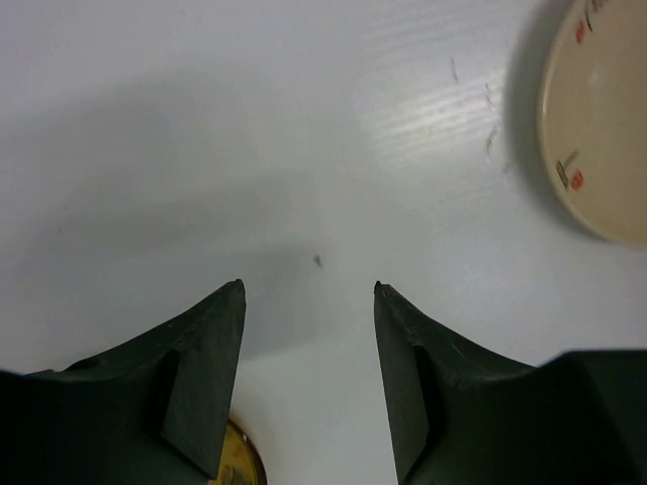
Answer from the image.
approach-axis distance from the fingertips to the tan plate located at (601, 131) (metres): 0.084
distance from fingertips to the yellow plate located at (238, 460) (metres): 0.152
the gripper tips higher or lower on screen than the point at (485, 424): higher
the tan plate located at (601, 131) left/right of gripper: right
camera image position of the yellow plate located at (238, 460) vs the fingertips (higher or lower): lower
